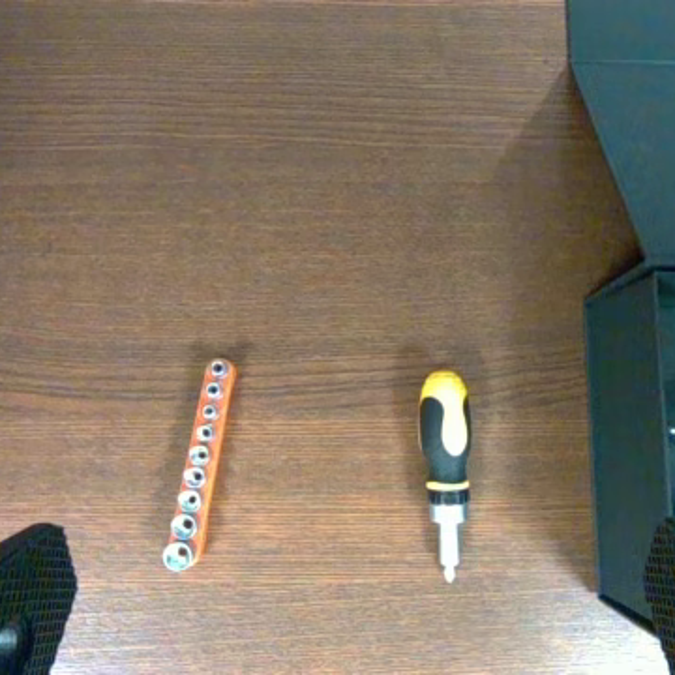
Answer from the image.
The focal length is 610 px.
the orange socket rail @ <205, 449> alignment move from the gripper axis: 9.1 centimetres to the left, 13.9 centimetres down.
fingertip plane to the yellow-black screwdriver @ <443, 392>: 22.6 centimetres.
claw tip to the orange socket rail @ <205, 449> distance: 27.2 centimetres.
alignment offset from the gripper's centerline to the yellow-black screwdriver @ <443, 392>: 4.5 centimetres to the right, 10.7 centimetres down.
